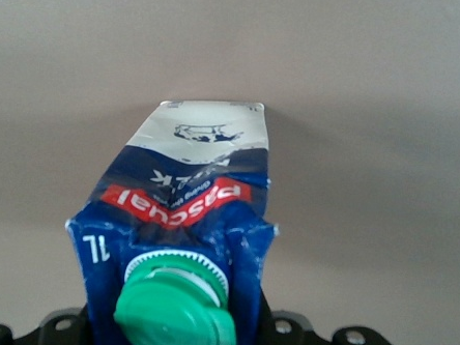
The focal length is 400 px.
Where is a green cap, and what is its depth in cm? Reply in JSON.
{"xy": [171, 313], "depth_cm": 10.4}
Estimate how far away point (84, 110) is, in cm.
29.8
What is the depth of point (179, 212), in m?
0.130
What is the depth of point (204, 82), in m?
0.287
